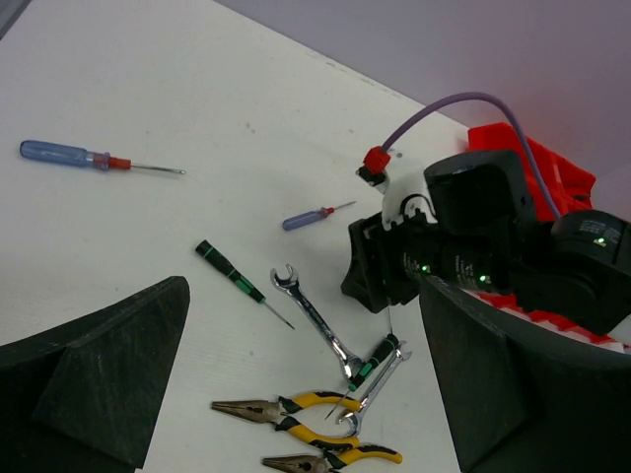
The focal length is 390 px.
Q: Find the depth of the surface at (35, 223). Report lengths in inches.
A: 14.8
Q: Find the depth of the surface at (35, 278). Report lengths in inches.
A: 14.1
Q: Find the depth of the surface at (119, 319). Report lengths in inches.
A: 3.9
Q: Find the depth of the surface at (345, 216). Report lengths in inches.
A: 22.1
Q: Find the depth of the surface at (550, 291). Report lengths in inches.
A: 10.5
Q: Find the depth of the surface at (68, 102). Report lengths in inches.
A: 17.5
